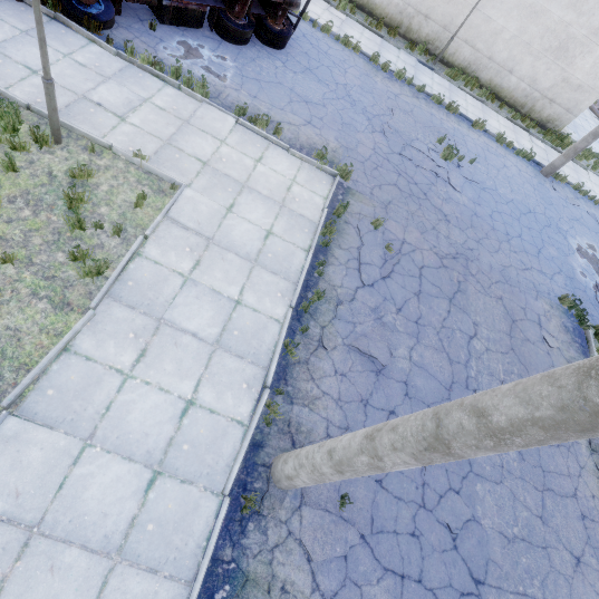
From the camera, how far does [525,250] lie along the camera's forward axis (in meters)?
12.3

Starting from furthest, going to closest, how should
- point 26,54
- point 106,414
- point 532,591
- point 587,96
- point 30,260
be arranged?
point 587,96, point 26,54, point 532,591, point 30,260, point 106,414

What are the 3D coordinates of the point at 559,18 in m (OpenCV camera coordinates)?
(11.98, -13.01, 16.04)

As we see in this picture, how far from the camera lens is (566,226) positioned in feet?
47.9

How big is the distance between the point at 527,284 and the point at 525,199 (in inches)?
203

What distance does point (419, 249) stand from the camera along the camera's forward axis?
9.88 metres

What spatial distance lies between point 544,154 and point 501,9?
280 inches

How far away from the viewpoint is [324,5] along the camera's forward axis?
15.9m

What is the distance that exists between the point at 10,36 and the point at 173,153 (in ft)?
14.5

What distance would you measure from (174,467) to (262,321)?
2.77 metres

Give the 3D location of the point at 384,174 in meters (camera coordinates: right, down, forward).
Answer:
(2.63, -3.93, 10.98)

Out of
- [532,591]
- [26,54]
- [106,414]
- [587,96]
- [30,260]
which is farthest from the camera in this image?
[587,96]

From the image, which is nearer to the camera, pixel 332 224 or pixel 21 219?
pixel 21 219

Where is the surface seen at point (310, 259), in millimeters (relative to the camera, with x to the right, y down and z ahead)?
(238, -913, 7847)

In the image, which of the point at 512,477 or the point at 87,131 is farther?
the point at 512,477

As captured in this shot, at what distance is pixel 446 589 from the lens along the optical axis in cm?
592

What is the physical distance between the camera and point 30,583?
13.3 ft

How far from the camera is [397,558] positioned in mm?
5828

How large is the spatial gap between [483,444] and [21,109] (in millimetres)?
9281

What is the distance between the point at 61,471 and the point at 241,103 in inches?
370

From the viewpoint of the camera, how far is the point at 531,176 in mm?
15752

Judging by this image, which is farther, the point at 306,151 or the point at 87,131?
the point at 306,151

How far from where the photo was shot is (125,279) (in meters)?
6.05
